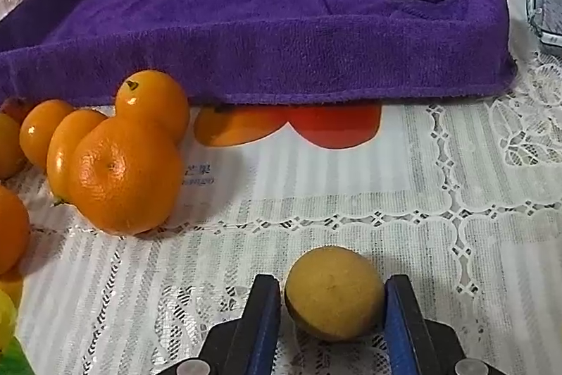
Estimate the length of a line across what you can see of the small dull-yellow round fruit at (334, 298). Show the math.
Physical size ≈ 2.6 cm
Edges: (334, 246), (334, 342)
Apparent size = 342 - 246 = 96 px
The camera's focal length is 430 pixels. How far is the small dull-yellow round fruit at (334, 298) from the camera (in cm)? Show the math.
Distance from the camera = focal length × physical size / apparent size = 430 × 2.6 / 96 = 11.6 cm
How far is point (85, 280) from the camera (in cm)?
14.1
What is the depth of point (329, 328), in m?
0.11
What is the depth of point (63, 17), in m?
0.29
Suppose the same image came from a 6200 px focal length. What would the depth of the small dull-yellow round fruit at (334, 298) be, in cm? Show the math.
Distance from the camera = focal length × physical size / apparent size = 6200 × 2.6 / 96 = 167.9 cm
